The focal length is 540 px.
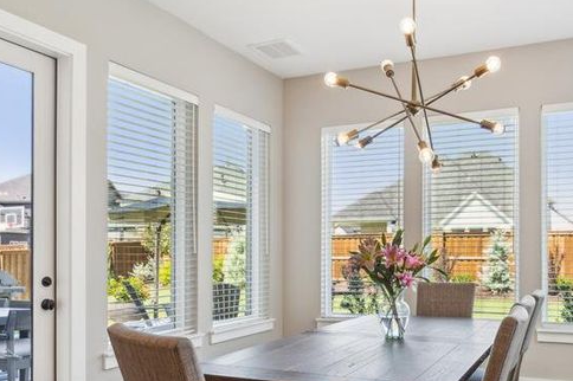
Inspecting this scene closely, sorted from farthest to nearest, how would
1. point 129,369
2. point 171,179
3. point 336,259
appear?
point 336,259 > point 171,179 > point 129,369

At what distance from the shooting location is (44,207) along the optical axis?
3.39 m

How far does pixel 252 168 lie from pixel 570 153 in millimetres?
2805

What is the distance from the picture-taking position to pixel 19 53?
3.36m

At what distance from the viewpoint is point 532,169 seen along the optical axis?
434cm

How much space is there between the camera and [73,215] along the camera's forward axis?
134 inches

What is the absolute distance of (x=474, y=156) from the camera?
183 inches

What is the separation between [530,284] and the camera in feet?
13.8

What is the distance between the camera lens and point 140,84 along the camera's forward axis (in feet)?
13.2

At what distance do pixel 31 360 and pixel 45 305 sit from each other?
1.03 feet

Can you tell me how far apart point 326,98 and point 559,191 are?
2.37 m

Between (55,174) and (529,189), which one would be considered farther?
(529,189)

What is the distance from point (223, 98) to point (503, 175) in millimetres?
2473

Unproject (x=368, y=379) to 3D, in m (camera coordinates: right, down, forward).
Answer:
(0.30, 0.68, 1.87)

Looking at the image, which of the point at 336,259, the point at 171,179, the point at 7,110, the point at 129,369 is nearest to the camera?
the point at 129,369

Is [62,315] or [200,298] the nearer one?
[62,315]

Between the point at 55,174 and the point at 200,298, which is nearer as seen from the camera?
the point at 55,174

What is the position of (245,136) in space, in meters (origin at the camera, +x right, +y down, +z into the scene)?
(-0.35, -0.47, 5.15)

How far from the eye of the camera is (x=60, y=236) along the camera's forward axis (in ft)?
11.2

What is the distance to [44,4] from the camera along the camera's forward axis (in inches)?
134

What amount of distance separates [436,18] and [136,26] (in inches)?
83.0

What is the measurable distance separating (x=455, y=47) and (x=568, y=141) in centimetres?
124

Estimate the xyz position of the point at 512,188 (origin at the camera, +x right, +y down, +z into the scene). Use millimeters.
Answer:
(1933, -24, 4438)
